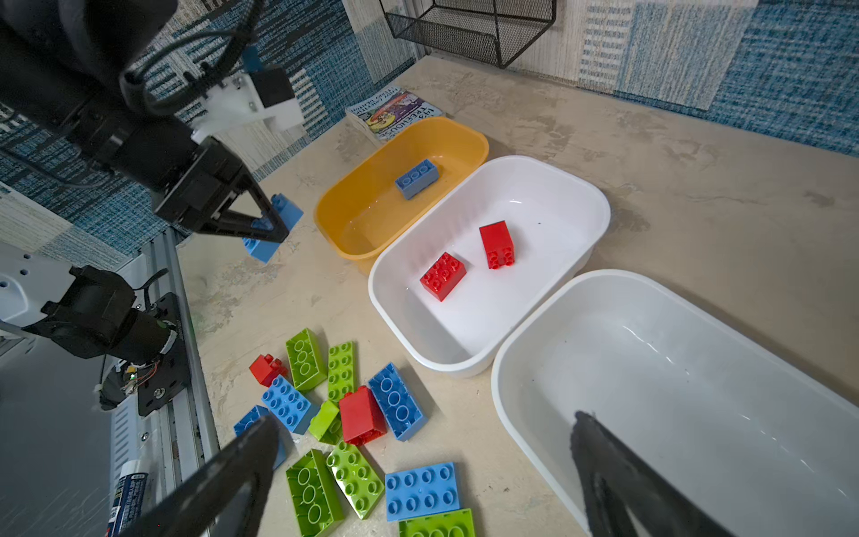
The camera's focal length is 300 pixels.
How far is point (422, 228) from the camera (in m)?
0.36
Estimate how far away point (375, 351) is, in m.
0.36
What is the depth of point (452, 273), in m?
0.36
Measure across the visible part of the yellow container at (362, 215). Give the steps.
Physical size: about 25.2 cm
Edge pixels: (333, 246), (459, 124)
Size in pixels = sqrt((459 - 333)^2 + (246 - 124)^2) = 175 px
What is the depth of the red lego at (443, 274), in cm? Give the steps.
Physical size: about 5.0 cm
Edge pixels: (429, 291), (457, 259)
Size in pixels = sqrt((457 - 429)^2 + (291 - 259)^2) = 43 px
Depth = focal length * physical size / size in pixels = 300 * 5.0 / 43 = 34.9 cm
